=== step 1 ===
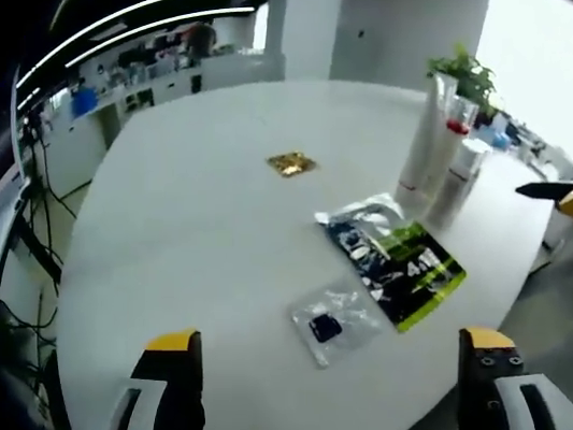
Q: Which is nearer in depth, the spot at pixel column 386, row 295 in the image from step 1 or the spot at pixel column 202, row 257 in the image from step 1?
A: the spot at pixel column 386, row 295 in the image from step 1
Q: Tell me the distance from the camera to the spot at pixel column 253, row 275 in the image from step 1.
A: approximately 0.211m
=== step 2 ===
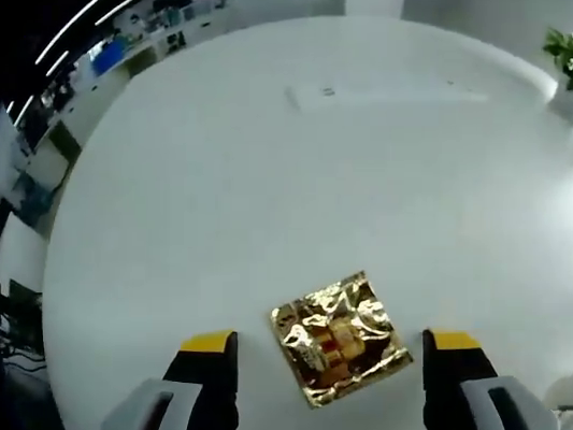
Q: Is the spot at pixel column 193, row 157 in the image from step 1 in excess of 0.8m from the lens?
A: nope
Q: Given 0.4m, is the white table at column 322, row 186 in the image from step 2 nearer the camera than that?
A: yep
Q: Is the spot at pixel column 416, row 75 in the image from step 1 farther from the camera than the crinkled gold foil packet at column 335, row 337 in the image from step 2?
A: yep
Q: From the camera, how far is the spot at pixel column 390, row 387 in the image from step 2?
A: approximately 0.090m
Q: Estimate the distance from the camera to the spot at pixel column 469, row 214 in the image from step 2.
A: approximately 0.133m
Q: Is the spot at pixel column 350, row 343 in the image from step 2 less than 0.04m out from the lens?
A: nope
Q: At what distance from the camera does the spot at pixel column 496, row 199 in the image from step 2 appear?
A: approximately 0.135m
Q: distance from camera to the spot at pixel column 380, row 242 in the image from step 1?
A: approximately 0.231m
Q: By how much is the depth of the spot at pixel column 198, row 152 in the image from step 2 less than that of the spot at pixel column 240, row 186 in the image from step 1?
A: 0.104m
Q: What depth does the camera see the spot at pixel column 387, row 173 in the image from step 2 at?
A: approximately 0.162m
